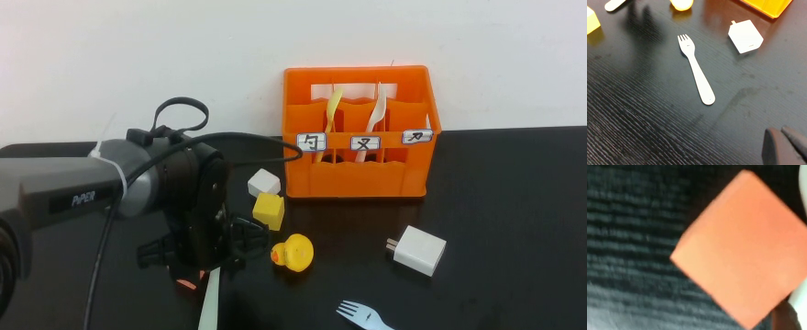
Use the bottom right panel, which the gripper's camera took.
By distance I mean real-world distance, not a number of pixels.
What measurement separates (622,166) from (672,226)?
3.4cm

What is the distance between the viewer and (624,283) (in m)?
0.161

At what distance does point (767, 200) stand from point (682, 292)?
6.8 centimetres

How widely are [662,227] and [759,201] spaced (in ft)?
0.186

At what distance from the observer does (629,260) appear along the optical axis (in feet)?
0.522

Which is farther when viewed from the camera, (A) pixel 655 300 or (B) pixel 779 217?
(A) pixel 655 300

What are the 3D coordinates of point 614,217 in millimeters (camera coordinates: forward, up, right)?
(155, 13, -37)

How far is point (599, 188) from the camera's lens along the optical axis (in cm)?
15.3

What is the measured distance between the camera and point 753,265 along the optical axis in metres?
0.117

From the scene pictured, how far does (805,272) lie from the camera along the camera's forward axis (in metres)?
0.116

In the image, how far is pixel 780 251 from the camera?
0.383 ft

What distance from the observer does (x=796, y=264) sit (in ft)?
0.383

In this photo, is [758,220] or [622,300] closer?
[758,220]

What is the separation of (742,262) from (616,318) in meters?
0.078

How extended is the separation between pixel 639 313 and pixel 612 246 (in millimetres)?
35

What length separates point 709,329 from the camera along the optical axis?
16.5 centimetres

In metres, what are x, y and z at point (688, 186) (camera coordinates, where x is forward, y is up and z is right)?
(0.152, 0.027, -0.004)

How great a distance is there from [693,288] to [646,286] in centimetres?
2.2

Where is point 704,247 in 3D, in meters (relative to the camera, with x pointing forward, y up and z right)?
(0.115, 0.000, 0.003)

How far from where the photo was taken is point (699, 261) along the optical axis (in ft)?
0.381

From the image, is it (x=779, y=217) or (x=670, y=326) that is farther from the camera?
(x=670, y=326)
